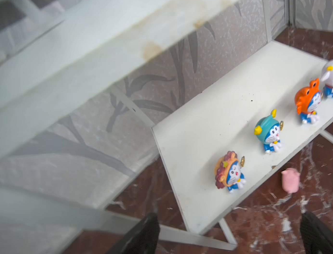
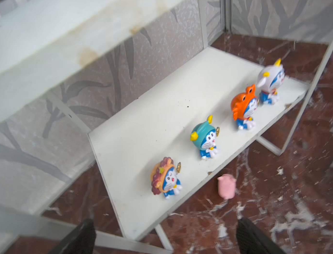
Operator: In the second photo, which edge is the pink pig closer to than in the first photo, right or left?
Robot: left
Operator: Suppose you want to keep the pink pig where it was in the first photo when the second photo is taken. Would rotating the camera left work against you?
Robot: no
